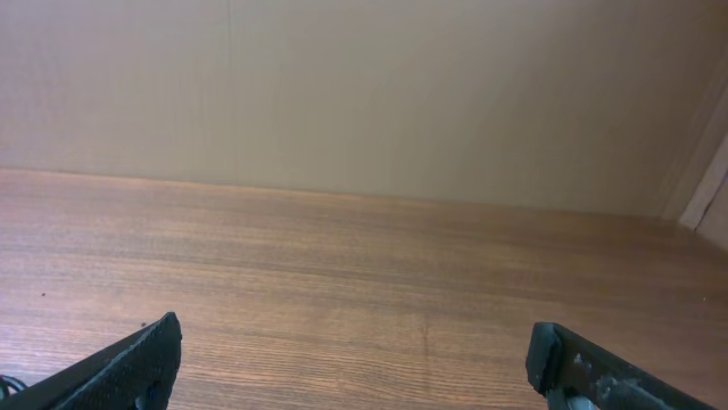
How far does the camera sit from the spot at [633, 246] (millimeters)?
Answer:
I'd say 539 mm.
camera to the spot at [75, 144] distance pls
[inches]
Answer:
Close to 24.5 in.
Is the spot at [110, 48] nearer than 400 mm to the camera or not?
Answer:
no
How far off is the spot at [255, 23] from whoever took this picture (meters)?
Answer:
The camera is 0.530 m from the spot at [255, 23].
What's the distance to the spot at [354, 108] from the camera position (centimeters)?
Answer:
Somewhere near 58.0 cm.
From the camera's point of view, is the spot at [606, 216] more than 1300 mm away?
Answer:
no
